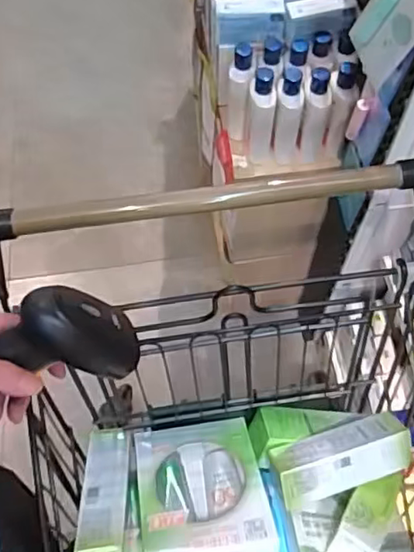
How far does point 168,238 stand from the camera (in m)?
1.546

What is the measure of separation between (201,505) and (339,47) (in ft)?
2.161

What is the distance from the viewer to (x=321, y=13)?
2.711 feet

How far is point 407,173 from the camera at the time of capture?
60.1 centimetres

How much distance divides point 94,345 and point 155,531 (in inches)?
11.69

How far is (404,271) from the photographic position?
609 mm

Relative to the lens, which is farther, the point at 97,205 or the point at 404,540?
the point at 404,540

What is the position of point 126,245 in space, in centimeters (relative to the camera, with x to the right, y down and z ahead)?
(-21.0, -8.7, 156.2)

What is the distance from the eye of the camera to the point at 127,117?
188.0 cm

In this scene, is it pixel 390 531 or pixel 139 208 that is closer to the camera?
pixel 139 208

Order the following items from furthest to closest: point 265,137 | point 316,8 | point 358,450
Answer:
point 265,137, point 316,8, point 358,450

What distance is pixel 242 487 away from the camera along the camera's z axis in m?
0.681

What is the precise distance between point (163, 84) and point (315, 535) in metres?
1.520

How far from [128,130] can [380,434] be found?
1.412 m

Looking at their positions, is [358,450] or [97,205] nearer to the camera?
[97,205]

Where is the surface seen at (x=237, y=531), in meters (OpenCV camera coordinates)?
(0.033, 0.257, 0.627)

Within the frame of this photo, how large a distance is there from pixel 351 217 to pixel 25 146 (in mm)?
1261

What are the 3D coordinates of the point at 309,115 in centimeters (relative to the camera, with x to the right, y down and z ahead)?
(15.8, -24.8, 87.7)

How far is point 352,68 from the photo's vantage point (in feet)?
2.656

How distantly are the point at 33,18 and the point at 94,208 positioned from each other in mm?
1747

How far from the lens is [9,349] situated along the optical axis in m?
0.413

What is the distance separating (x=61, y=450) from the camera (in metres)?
0.689

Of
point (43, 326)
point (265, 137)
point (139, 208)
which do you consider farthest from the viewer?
point (265, 137)
